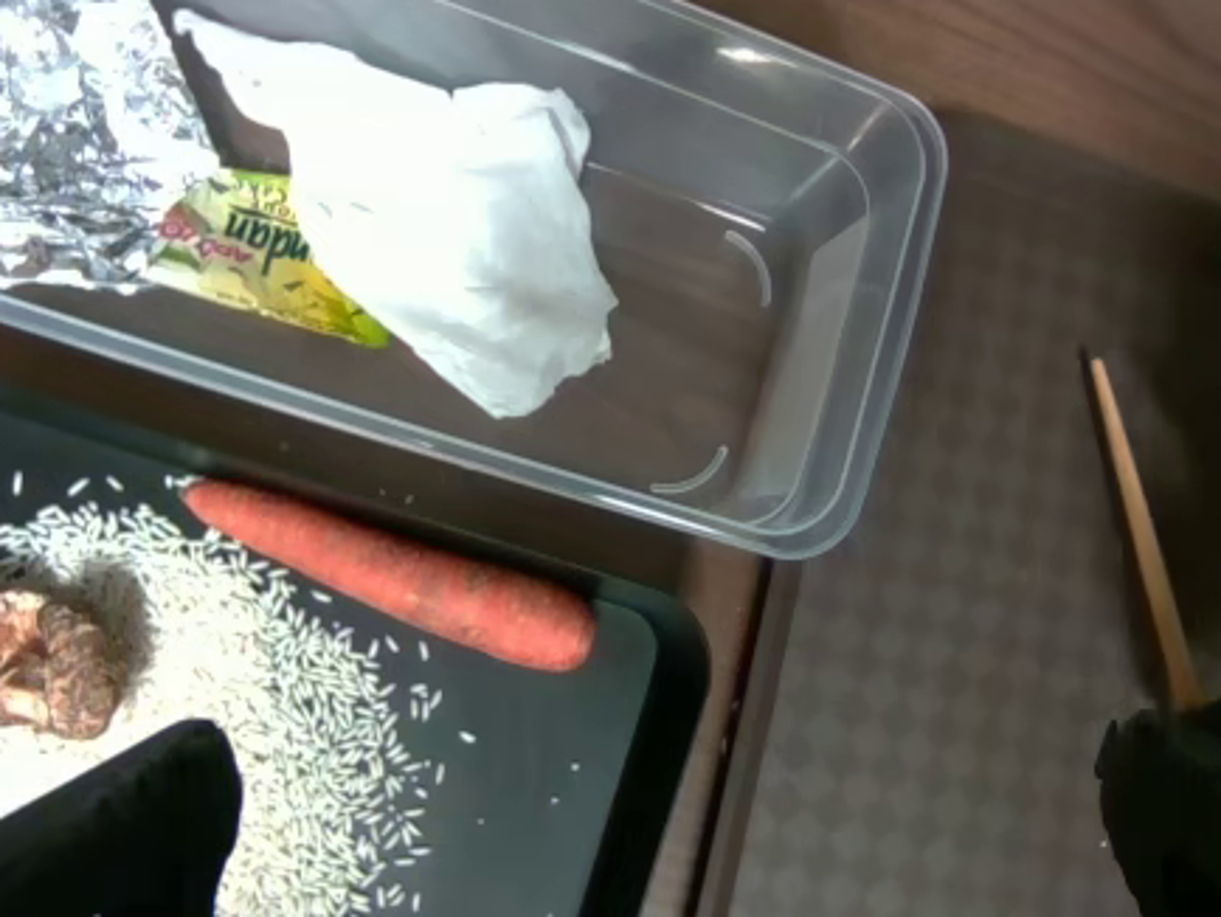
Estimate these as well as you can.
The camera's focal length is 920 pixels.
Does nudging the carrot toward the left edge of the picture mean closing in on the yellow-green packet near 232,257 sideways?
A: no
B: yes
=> B
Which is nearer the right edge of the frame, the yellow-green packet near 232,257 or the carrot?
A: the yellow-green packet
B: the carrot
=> B
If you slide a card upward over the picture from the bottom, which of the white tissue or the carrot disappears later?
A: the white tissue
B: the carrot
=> A
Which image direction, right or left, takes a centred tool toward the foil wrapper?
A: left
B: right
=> A
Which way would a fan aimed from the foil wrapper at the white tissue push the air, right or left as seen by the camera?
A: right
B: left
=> A
